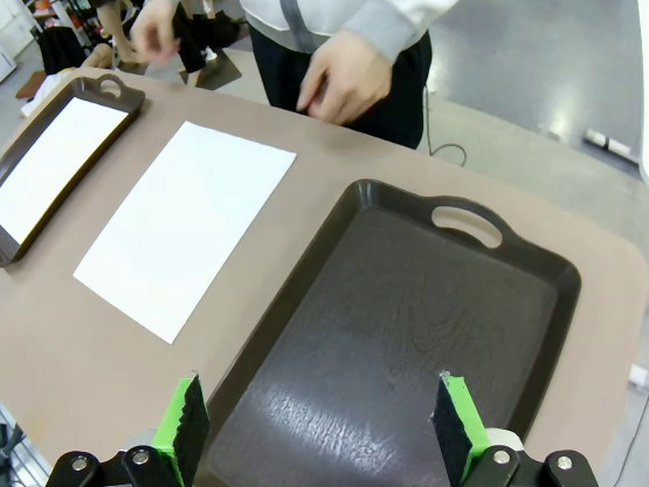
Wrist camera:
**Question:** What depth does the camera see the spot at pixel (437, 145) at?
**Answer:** 1.71 meters

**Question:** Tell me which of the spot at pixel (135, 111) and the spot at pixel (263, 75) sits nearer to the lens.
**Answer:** the spot at pixel (135, 111)

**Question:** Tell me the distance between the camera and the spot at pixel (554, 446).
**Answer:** 0.34 meters

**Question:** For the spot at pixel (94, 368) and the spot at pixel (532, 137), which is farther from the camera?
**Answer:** the spot at pixel (532, 137)

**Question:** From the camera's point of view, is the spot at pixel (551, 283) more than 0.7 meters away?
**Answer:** no

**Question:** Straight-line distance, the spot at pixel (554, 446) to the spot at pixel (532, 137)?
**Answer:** 1.64 meters

